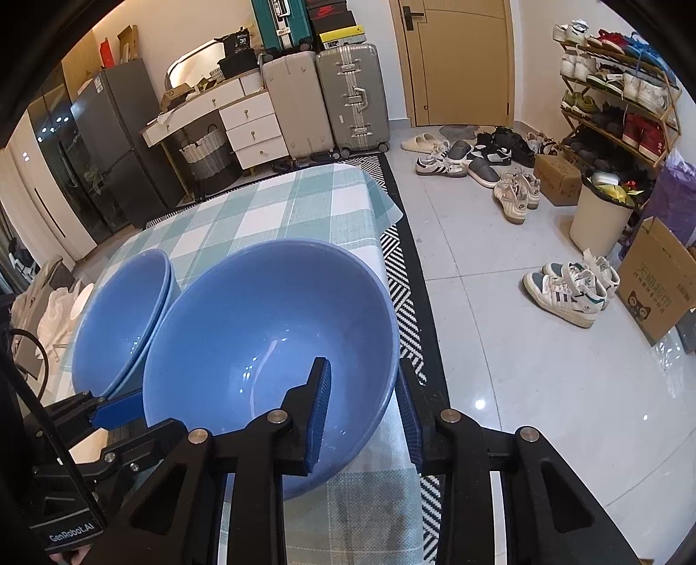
What's the 3D distance the spot at pixel (221, 191) to the single blue bowl at (261, 330), in metres? Roughly is fine.
Answer:
It's about 1.85 meters.
What's nearer the camera in this picture, the spot at pixel (261, 151) or the spot at pixel (257, 503)?
Answer:
The spot at pixel (257, 503) is nearer.
Estimate the camera's range to the spot at pixel (227, 409). [metres] Roughly is fine.
Answer:
Looks like 0.17 meters.
